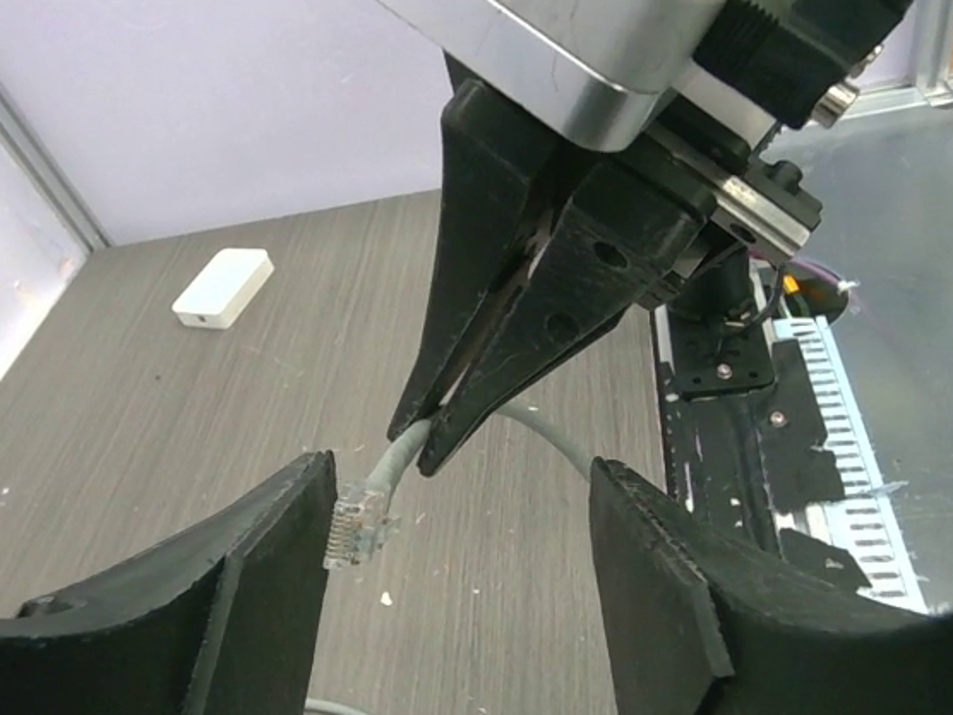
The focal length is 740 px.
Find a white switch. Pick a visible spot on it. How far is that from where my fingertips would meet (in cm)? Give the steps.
Where the fingertips would meet: at (458, 468), depth ≈ 14.9 cm
White switch: at (211, 304), depth ≈ 77.4 cm
Forward = object depth - fingertip depth = 77.4 - 14.9 = 62.5 cm
Right of the fingertips ≈ -26.9 cm
Down from the fingertips ≈ -9.6 cm
Straight-line distance = √(forward² + right² + down²) = √(62.5² + (-26.9)² + (-9.6)²) = 68.7 cm
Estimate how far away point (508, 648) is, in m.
0.456
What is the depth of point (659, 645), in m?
0.093
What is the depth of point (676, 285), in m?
0.182
